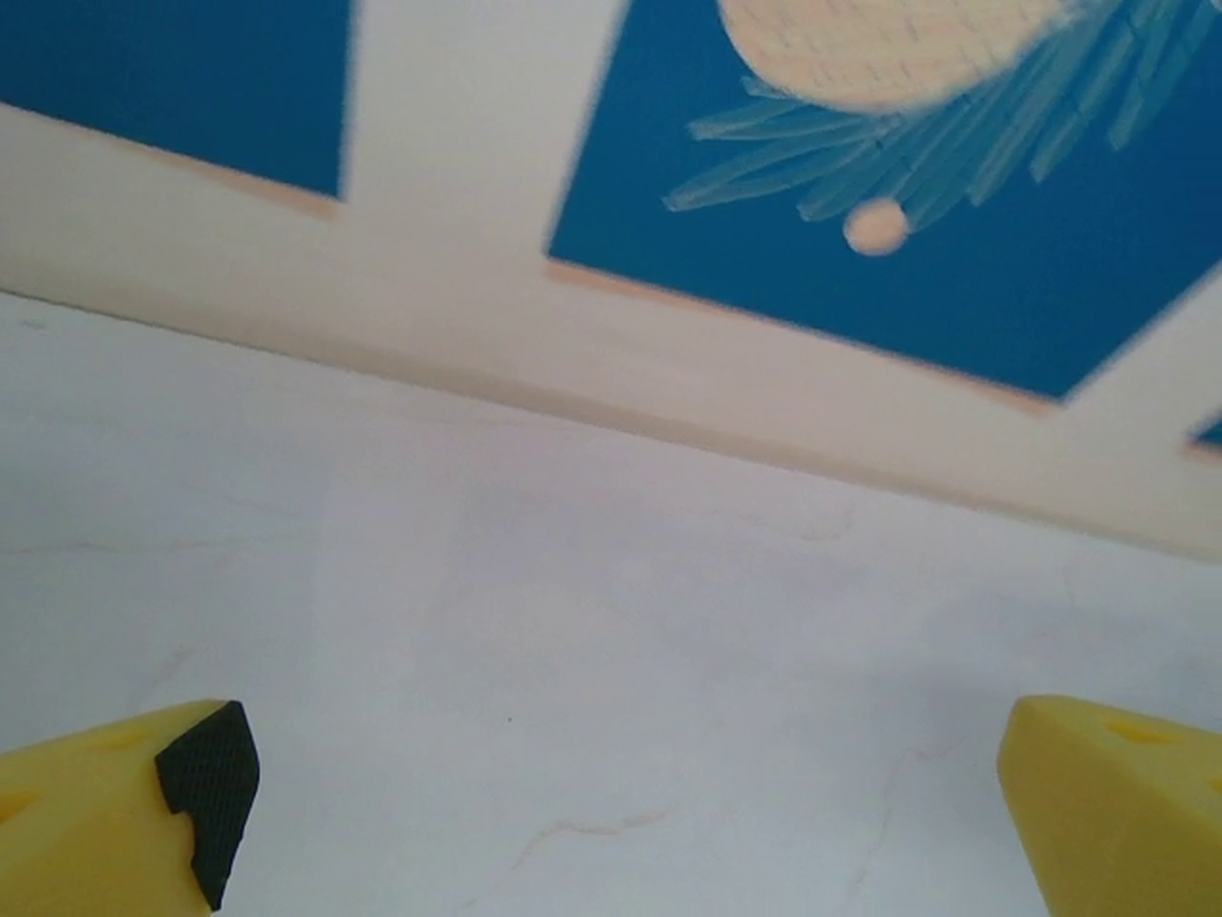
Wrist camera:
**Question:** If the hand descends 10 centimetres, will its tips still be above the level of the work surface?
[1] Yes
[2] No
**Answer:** [1]

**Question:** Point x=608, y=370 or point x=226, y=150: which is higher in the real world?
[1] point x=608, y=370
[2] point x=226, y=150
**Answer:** [2]

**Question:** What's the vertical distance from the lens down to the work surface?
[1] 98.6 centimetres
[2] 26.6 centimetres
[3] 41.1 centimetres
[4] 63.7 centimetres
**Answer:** [3]

